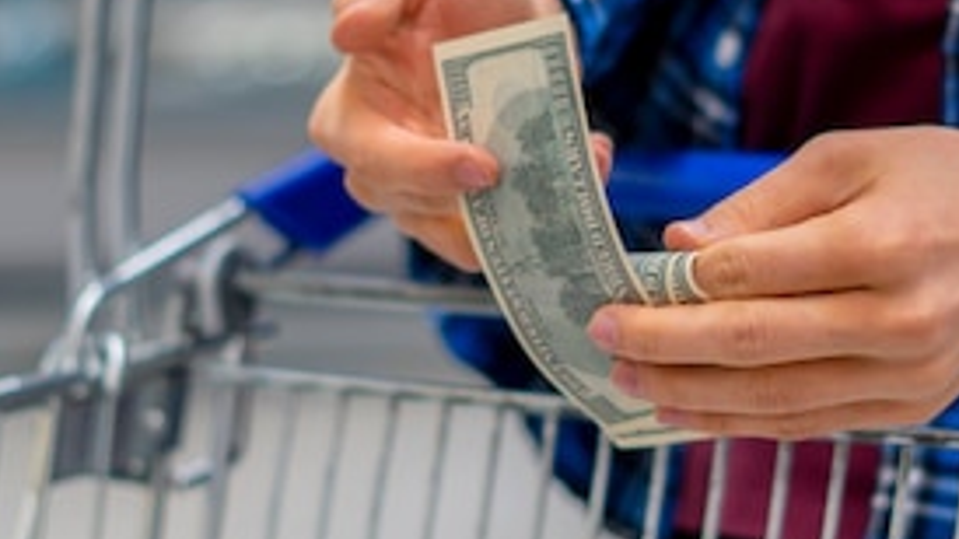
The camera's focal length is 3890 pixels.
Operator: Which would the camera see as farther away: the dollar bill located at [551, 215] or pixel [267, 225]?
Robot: pixel [267, 225]
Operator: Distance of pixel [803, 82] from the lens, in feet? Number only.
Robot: 4.7
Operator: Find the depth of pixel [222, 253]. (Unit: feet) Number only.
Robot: 5.0
